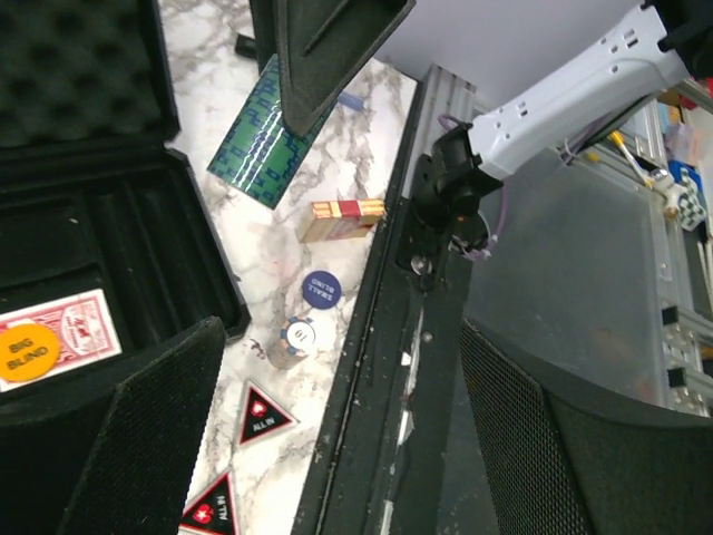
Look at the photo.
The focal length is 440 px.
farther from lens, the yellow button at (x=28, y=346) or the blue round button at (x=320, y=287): The blue round button.
